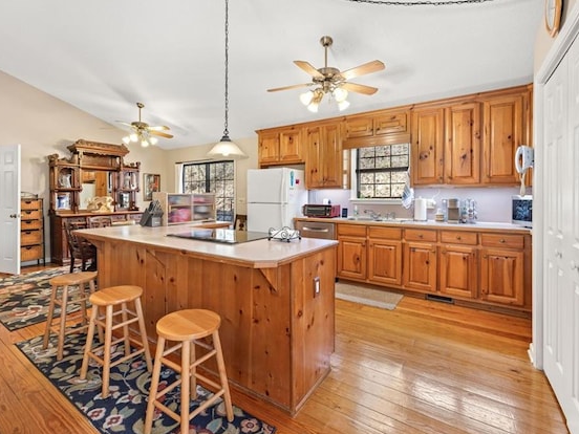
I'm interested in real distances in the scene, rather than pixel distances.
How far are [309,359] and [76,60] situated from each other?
507 cm

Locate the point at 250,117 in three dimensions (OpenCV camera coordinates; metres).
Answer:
(-0.68, -1.69, 5.00)

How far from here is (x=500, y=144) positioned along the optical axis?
11.3 feet

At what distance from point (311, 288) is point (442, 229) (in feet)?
7.55

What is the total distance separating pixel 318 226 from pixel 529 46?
2890mm

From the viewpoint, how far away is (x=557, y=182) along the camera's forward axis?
1.89 m

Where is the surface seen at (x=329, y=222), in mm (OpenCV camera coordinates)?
(554, 80, 4197)

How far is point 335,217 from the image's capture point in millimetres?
4501

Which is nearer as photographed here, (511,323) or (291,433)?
(291,433)

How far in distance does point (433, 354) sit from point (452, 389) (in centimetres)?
44

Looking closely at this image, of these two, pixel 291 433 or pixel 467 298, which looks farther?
pixel 467 298

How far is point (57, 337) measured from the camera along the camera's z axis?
98.7 inches

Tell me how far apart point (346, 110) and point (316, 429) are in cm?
391

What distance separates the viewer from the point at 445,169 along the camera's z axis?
3.77 meters

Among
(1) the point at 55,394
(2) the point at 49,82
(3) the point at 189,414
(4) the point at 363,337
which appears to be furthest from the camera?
(2) the point at 49,82

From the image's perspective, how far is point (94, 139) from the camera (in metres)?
5.99

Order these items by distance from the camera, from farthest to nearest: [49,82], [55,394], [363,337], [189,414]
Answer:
[49,82]
[363,337]
[55,394]
[189,414]

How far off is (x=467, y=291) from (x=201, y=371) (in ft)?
9.56

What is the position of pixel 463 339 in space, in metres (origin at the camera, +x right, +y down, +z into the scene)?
(1.50, 1.06, 2.68)

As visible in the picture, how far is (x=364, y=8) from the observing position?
2.58m

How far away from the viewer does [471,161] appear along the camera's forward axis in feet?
11.9

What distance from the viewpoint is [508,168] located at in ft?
11.3

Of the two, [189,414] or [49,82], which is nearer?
[189,414]
